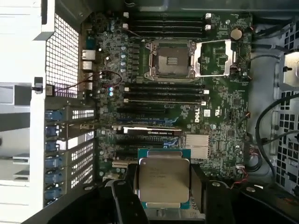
Estimate the camera's range to the spot at pixel <181, 22>. Tell me briefly.
Looks like 34.2 cm.

Give the depth of the spot at pixel <185, 159> relative to the camera. Tell me briefly.
I'd say 15.7 cm.

the depth at the spot at pixel <243, 102>? Tell me briefly.
Looks like 34.5 cm.

Is the cpu near <163, 179> more than 20 cm from where the picture was taken?
Nope.

Is the spot at pixel <215, 168> nearer the camera than the spot at pixel <140, 193> is?
Nope.

The spot at pixel <173, 71> nearer to the lens than the spot at pixel <44, 167>?
Nope.

